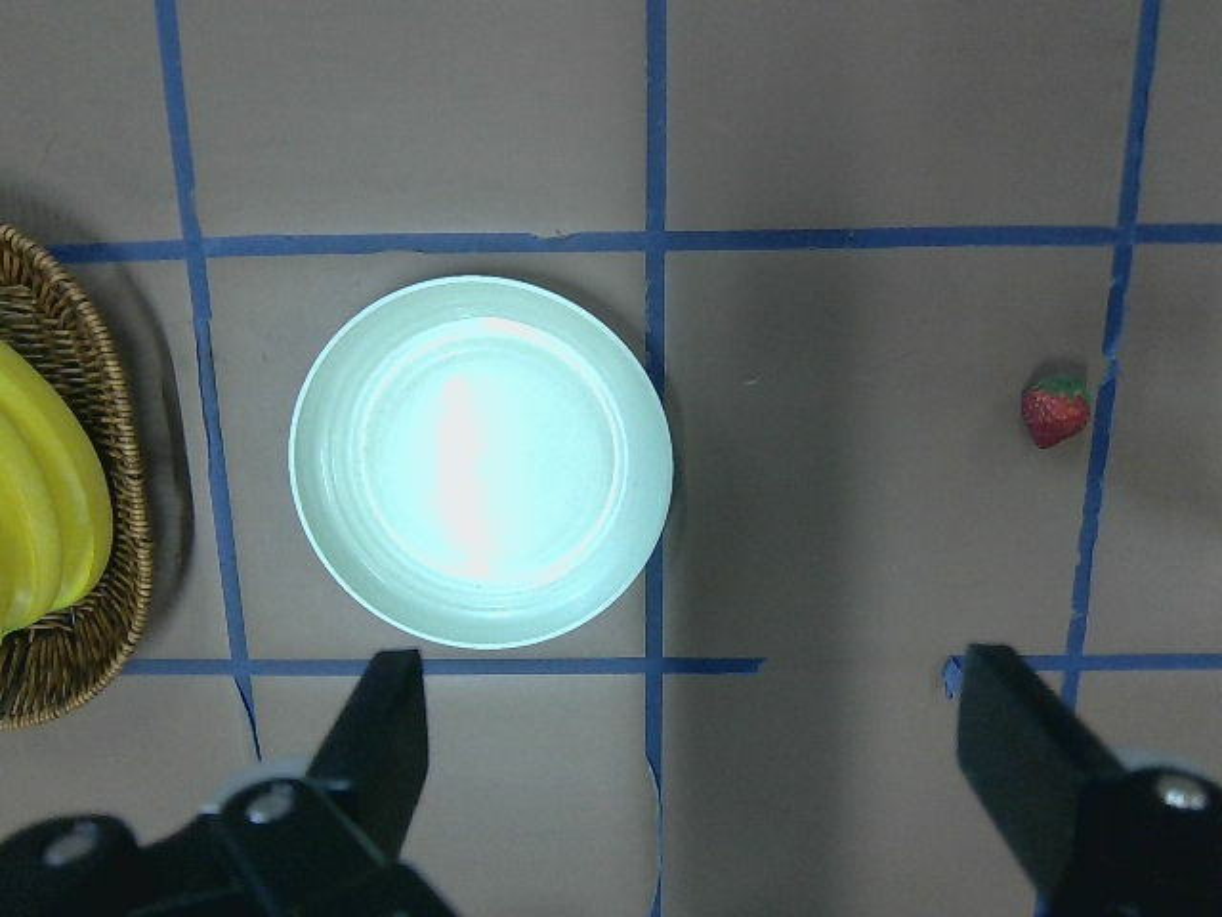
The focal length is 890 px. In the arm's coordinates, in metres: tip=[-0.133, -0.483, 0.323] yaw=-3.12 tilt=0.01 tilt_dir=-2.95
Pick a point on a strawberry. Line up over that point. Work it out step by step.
Strawberry: at (1054, 402)
Spot straight below the gripper: (658, 411)
Gap right in the picture ≈ 0.198 m
Gap up in the picture ≈ 0.001 m
Picture right, in the arm's axes = (cos(yaw), sin(yaw)) = (cos(-3.12), sin(-3.12)) = (-1.000, -0.022)
Picture up, in the arm's axes = (-sin(yaw), cos(yaw)) = (0.022, -1.000)
Move = gap right · picture right + gap up · picture up = 0.198 · (-1.000, -0.022) + 0.001 · (0.022, -1.000) = (-0.198, -0.005) m
Target = tip + move = (-0.133, -0.483) + (-0.198, -0.005) = (-0.331, -0.488) m
Length of the move = √((-0.198)² + (-0.005)²) = 0.198 m
Lined up to begin with (within 0.02 m)? 0.198 ≥ 0.02, so no
